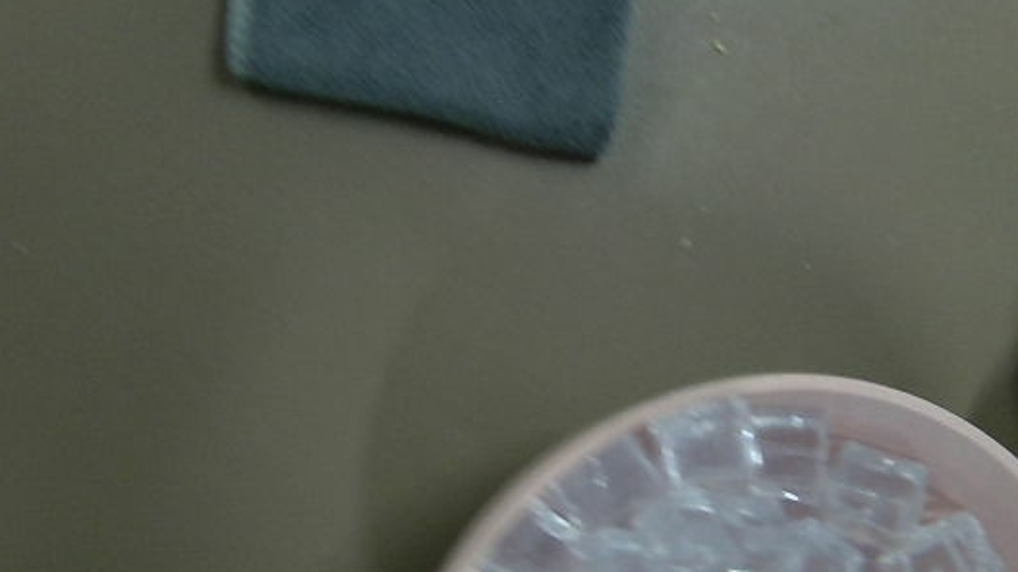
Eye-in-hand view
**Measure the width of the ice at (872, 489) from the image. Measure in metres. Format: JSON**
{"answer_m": 0.030}

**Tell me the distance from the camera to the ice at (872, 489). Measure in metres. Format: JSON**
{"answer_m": 0.258}

